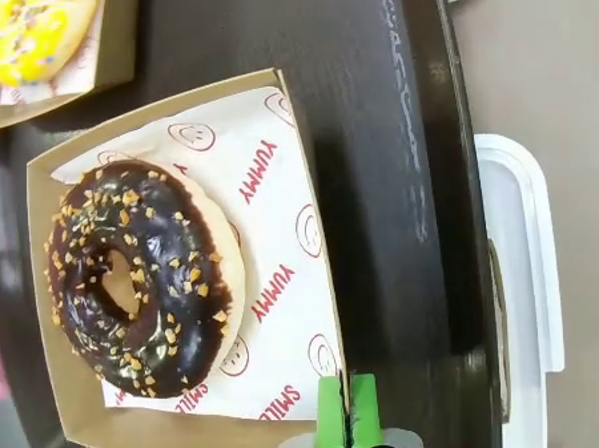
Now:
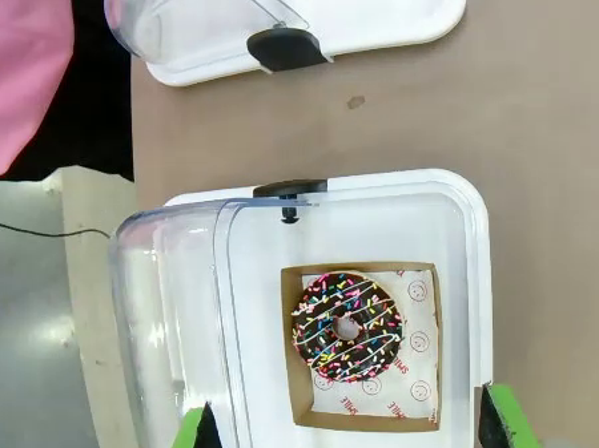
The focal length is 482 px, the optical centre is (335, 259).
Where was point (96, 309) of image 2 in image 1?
hidden
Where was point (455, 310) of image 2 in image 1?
[519, 289]
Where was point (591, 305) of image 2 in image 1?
out of view
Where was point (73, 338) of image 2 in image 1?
hidden
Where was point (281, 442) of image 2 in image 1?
hidden
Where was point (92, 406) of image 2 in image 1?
hidden
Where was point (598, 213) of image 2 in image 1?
out of view
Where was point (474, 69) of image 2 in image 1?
[512, 25]
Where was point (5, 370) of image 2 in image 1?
hidden
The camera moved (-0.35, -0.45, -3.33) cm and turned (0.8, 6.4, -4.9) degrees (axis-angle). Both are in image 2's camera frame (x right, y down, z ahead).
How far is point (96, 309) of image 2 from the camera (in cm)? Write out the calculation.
In image 1: hidden, so can't triangulate
Depth by eye ≈ 162.9 cm
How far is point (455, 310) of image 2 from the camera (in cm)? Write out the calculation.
In image 1: (519, 289)
Lens distortion: too large to triangulate
Depth by eye ≈ 38.5 cm
